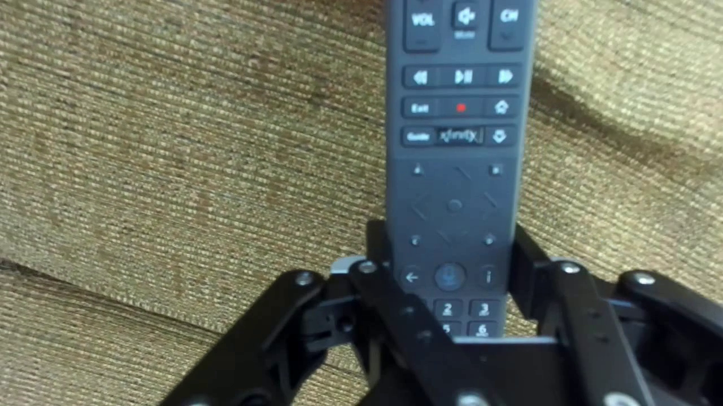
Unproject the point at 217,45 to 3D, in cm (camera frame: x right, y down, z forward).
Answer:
(-6.0, -6.5, 16.9)

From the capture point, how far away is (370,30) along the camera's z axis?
16.9cm

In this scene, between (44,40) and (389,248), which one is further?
(44,40)

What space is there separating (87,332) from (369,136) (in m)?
0.18

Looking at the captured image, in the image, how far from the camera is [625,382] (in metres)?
0.07

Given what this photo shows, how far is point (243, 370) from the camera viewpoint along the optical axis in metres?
0.08

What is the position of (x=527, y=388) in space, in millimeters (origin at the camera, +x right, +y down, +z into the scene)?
(32, 36, 82)

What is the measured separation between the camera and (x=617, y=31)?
0.17 meters

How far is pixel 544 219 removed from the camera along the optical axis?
0.19 m

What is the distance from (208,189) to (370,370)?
121 millimetres

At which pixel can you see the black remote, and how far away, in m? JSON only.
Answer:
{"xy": [457, 186], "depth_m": 0.141}

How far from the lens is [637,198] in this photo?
18.8 centimetres

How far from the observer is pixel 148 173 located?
0.19m

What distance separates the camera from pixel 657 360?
11.6 cm

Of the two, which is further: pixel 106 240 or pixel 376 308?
pixel 106 240

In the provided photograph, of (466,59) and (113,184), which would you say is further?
(113,184)

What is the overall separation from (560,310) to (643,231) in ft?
0.41

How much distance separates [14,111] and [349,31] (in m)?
0.15
